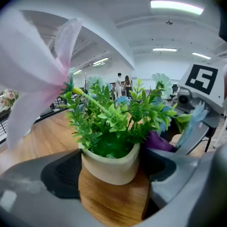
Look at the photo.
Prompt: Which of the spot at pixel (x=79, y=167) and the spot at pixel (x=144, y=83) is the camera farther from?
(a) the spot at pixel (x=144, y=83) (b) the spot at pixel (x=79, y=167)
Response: a

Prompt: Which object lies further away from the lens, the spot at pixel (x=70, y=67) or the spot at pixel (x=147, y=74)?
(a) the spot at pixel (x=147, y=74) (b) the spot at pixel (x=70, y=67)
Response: b

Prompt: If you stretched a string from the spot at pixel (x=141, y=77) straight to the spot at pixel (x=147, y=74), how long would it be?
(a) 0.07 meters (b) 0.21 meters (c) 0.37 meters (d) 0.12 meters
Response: c

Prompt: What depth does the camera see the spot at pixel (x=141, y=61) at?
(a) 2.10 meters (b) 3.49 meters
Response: b

